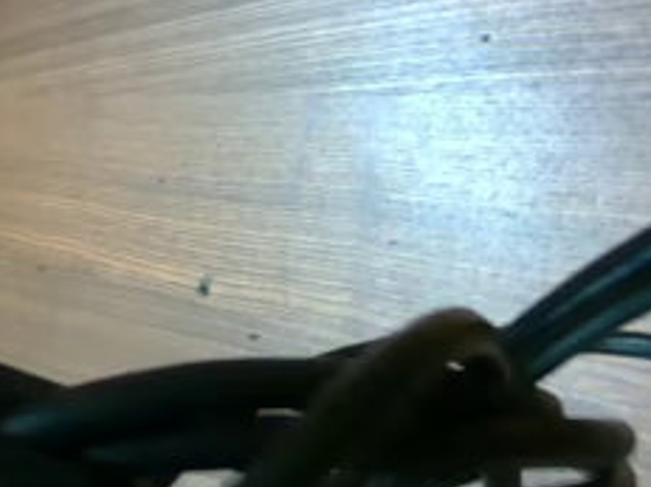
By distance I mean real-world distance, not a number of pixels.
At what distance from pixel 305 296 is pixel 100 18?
0.740 feet

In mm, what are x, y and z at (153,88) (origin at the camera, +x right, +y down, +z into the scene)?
(-91, -82, 480)

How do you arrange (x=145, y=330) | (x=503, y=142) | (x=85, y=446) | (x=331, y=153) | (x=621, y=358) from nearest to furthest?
1. (x=85, y=446)
2. (x=621, y=358)
3. (x=503, y=142)
4. (x=331, y=153)
5. (x=145, y=330)

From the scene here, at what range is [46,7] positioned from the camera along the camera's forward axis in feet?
1.820

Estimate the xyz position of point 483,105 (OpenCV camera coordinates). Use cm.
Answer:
(5.4, -5.0, 35.6)

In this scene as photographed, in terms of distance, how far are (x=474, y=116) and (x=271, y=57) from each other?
0.110 metres

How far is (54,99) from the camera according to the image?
1.781 feet

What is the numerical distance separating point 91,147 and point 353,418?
447mm

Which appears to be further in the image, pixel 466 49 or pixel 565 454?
pixel 466 49

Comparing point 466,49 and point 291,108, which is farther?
point 291,108

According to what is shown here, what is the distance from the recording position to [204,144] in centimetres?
45.2

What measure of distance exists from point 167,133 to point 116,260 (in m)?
0.076

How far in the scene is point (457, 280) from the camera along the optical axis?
1.170 feet

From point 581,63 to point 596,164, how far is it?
35 millimetres

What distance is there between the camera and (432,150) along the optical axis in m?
0.369

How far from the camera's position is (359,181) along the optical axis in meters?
0.390

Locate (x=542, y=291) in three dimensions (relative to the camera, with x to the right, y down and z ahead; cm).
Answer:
(7.1, 1.7, 33.6)

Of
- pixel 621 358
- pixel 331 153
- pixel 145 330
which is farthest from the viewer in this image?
pixel 145 330

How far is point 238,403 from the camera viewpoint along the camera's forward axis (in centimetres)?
9.5

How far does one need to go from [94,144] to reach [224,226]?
0.399 feet

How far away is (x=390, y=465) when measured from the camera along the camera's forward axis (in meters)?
0.098

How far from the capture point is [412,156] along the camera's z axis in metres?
0.374
